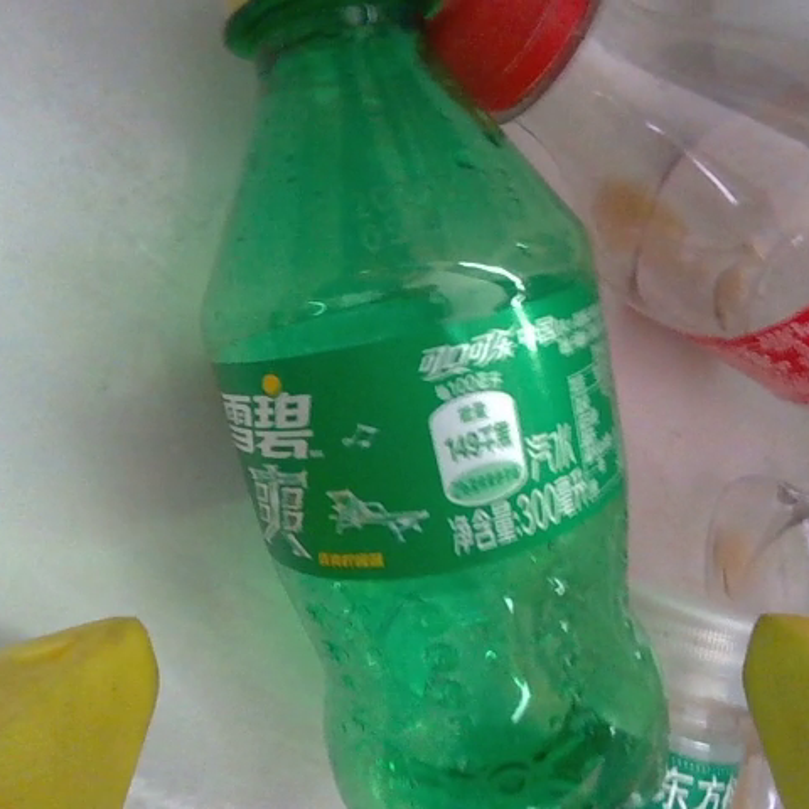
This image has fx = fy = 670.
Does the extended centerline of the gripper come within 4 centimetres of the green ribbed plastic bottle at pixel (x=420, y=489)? yes
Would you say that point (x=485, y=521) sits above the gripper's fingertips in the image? yes
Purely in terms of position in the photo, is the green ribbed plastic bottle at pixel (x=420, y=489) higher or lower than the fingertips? higher
